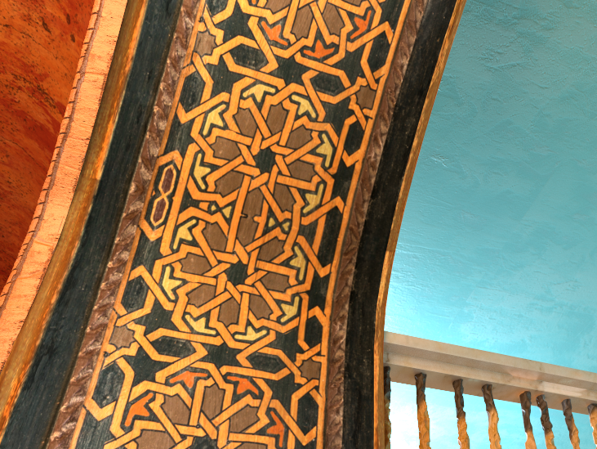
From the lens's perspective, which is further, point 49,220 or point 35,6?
point 35,6

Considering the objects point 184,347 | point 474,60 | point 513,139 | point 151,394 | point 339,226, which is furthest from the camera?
point 513,139

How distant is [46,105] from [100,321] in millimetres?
2455

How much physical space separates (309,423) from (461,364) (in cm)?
76

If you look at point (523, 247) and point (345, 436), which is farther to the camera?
point (523, 247)

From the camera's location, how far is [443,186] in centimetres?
394

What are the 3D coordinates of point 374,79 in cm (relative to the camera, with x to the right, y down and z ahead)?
(29, -57, 283)

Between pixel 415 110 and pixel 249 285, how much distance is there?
95 centimetres

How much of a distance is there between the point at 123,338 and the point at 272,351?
0.46 metres

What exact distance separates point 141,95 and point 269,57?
18.2 inches

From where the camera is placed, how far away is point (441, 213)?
4.07m

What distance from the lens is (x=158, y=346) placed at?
2438 millimetres

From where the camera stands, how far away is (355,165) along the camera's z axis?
112 inches

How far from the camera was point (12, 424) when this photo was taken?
7.03ft

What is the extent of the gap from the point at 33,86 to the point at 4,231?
50.3 inches

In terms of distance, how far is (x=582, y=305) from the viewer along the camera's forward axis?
454 centimetres

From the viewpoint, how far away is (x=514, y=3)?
319 centimetres

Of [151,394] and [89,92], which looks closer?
[151,394]

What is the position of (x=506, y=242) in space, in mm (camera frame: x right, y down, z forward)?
(1262, 101, 4188)

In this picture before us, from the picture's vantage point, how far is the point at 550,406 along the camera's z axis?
2.88m

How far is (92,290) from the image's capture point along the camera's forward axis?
99.7 inches

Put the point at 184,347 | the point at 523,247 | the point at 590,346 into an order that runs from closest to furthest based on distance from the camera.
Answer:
the point at 184,347 < the point at 523,247 < the point at 590,346

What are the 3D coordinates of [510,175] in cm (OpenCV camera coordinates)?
(117, -29, 384)
